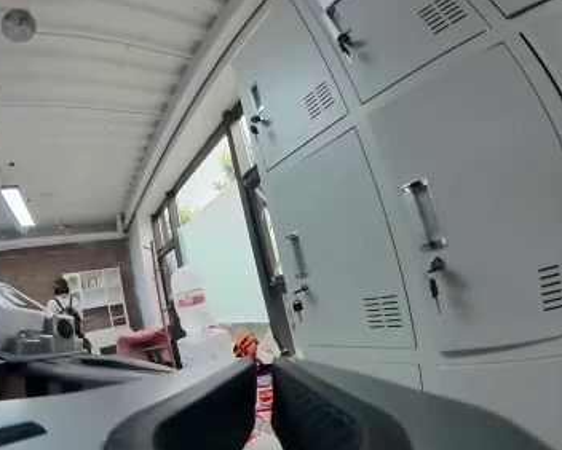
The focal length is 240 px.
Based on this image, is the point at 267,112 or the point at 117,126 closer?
the point at 267,112

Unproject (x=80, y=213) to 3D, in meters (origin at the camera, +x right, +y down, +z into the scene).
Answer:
(-3.382, -0.257, 3.334)

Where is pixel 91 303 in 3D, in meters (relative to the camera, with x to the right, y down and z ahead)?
(-3.174, 1.298, 3.238)

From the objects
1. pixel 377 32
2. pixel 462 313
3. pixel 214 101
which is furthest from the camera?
pixel 214 101

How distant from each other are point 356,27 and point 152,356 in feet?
8.747

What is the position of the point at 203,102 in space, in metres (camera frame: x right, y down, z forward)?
(-0.638, -1.042, 1.876)

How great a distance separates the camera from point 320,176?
20.02 inches

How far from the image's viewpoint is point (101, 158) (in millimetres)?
2416

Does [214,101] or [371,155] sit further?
[214,101]

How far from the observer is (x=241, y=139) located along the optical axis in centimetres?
200.1

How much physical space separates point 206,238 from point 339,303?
7.407 ft

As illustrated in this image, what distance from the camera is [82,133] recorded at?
6.281 feet

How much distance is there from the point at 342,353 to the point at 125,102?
98.58 inches

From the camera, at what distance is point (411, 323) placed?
14.71 inches

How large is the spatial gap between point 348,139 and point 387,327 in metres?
0.362

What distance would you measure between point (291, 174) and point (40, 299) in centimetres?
475.8

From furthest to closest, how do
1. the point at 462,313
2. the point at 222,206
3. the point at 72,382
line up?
the point at 222,206 > the point at 462,313 > the point at 72,382

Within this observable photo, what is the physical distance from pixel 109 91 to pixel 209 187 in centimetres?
134.3

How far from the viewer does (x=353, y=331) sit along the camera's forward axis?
456 mm

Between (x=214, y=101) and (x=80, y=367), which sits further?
(x=214, y=101)

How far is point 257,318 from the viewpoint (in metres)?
1.942

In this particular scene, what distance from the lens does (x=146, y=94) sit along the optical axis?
1.870 meters

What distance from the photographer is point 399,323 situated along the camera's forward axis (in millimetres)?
388
